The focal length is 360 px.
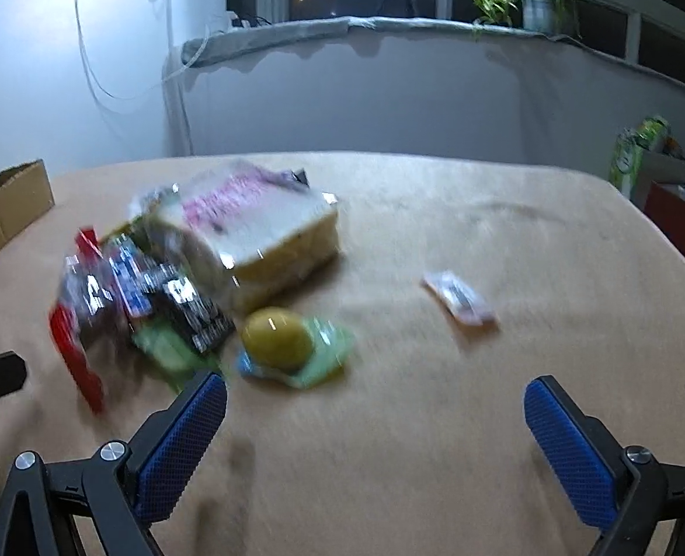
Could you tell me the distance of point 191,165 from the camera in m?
0.398

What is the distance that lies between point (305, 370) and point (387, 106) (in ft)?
2.375

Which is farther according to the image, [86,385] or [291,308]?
[291,308]

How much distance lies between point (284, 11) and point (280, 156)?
52.58 inches

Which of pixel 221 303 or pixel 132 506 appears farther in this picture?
pixel 221 303

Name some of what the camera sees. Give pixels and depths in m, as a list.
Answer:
- table (430,489): 0.102 m
- green wrapper (329,349): 0.151 m

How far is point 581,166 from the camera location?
70.8cm

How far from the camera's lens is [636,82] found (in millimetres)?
538

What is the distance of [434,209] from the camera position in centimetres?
27.0

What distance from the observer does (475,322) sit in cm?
16.0

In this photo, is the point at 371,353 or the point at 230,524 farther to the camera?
the point at 371,353

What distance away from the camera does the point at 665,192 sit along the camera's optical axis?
0.489 m

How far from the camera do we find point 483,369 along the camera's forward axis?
142 mm

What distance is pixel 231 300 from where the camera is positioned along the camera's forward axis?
0.166m

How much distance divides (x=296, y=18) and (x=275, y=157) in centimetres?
133.6

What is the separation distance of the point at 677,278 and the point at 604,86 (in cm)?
70.0

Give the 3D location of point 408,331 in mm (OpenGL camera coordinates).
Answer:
(31, -25, -164)

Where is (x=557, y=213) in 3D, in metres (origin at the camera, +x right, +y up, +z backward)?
(0.180, 0.054, -0.261)
